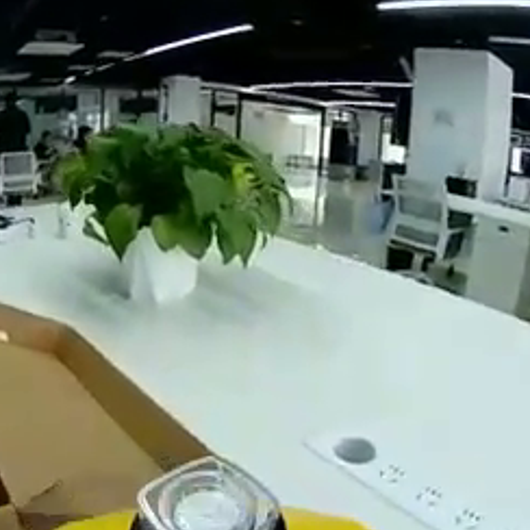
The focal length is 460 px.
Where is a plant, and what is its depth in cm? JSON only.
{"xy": [194, 185], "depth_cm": 59.2}
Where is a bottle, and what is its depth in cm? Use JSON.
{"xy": [209, 518], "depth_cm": 9.8}
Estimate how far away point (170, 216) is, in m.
0.629
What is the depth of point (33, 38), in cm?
488.7
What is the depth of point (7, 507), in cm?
20.5
